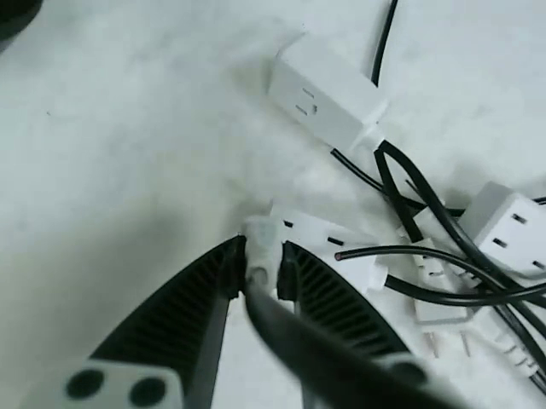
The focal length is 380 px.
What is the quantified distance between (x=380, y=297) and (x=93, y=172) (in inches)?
5.41

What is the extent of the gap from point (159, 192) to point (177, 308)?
0.083 m

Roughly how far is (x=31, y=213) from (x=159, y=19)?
0.105 metres

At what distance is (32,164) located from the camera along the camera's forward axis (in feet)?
0.541

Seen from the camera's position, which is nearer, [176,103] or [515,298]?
[515,298]

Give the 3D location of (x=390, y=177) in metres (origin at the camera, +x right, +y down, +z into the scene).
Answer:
(0.049, -0.012, 0.172)

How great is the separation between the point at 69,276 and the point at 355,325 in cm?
12.5

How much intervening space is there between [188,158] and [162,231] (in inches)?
1.36

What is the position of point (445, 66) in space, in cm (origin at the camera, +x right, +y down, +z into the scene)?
(8.3, -7.0, 19.5)

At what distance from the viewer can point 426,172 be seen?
185 mm

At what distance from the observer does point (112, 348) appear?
0.272 feet

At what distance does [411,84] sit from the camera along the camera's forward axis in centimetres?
19.2

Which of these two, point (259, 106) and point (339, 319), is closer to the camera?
point (339, 319)

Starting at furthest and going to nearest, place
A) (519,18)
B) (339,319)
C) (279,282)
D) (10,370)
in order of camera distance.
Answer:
(519,18)
(10,370)
(279,282)
(339,319)

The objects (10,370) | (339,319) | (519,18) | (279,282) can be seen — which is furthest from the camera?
(519,18)

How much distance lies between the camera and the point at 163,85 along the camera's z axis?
6.98 inches

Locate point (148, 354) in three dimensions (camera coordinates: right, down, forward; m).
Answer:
(-0.028, 0.032, 0.082)

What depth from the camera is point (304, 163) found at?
179mm

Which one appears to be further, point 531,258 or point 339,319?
point 531,258

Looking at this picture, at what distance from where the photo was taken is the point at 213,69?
182 millimetres

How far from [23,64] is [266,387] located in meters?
0.176

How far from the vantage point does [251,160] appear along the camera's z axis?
6.96 inches

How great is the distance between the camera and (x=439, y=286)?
0.518 feet
